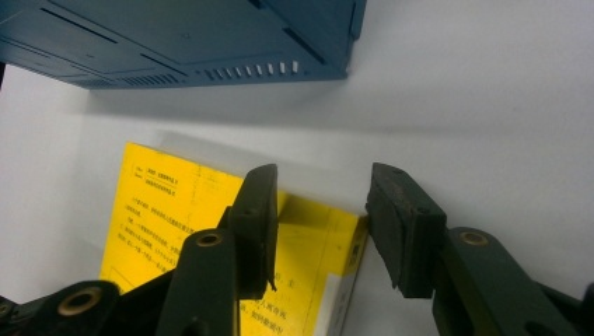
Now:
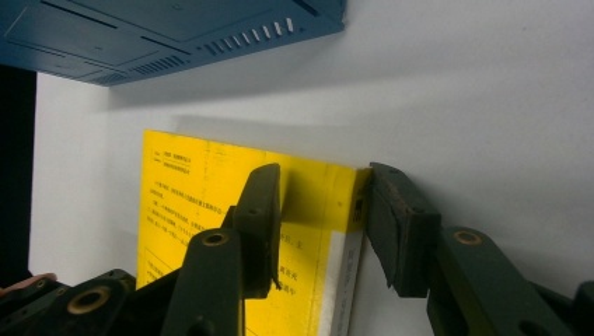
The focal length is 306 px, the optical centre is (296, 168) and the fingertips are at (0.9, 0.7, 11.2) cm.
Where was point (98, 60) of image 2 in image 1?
[86, 66]
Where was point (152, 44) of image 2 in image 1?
[149, 61]
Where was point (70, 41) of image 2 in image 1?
[60, 45]
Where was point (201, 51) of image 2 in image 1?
[199, 74]
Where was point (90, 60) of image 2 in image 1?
[77, 65]
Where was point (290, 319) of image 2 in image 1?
out of view
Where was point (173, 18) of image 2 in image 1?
[178, 44]
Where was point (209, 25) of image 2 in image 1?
[214, 55]
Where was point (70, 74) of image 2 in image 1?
[49, 73]
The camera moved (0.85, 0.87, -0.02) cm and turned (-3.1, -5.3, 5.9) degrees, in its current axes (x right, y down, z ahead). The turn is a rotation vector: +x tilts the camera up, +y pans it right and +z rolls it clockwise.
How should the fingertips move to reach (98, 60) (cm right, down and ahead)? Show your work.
In image 1: (86, 66)
Lens distortion: small, but the parallax is too slight for a reliable depth
Estimated depth: about 18.7 cm
Right of the camera: about -12.3 cm
Down from the camera: about -6.7 cm
Offset = (right, down, depth) - fingertips = (-12.3, -6.7, 18.7) - (0.9, 0.7, 11.2) = (-13.2, -7.4, 7.5) cm
Between the fingers? no
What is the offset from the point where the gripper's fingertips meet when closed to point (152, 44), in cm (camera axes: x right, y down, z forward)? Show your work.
In image 1: (149, 61)
Lens distortion: small
Corrected for the turn = (149, 61) rotated by (3.1, 5.3, -5.9) degrees = (169, 61)
Disparity in x = 169 - 152 = 17 px
Pixels from centre = 169 - 296 = -127 px
Depth = (focal length * move right - pixels from centre * move ahead) / disparity = (306 * 0.85 - (-127) * (-0.02)) / 17 = (260.1 - 2.54) / 17 = 257.56 / 17 = 15.2 cm
Right of the camera = (x - centre x) * depth / focal length = (152 - 296) * 15.2 / 306 = -7.2 cm
Down from the camera = (y - centre y) * depth / focal length = (44 - 168) * 15.2 / 306 = -6.2 cm
Offset = (right, down, depth) - fingertips = (-7.2, -6.2, 15.2) - (0.9, 0.7, 11.2) = (-8.1, -6.9, 4.0) cm
Between the fingers? no
